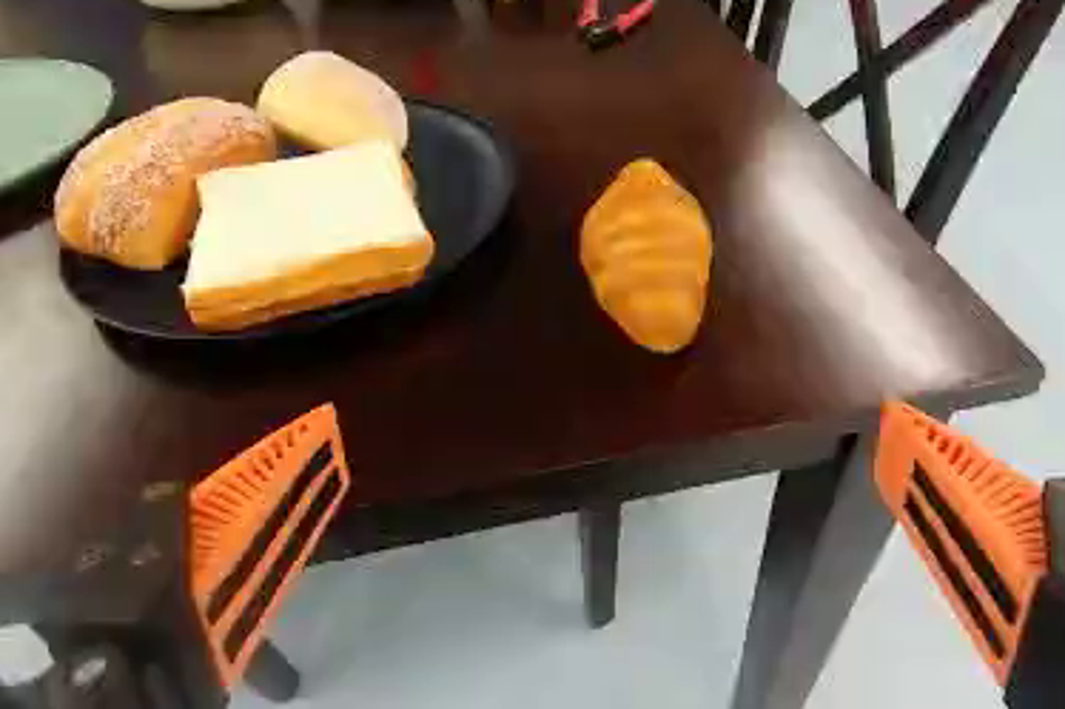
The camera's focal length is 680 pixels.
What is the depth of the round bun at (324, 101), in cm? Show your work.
Actual size ≈ 9.6 cm
Opposite edges: (257, 97), (402, 106)
Size in pixels = √((402 - 257)² + (106 - 97)²) = 145 px
Depth = focal length · actual size / size in pixels = 680 · 9.6 / 145 = 45.0 cm
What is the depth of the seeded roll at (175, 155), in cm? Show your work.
Actual size ≈ 12.0 cm
Opposite edges: (82, 254), (227, 101)
Size in pixels = √((227 - 82)² + (254 - 101)²) = 211 px
Depth = focal length · actual size / size in pixels = 680 · 12.0 / 211 = 38.7 cm
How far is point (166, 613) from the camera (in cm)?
11.0
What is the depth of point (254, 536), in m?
0.136
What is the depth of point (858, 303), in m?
0.361
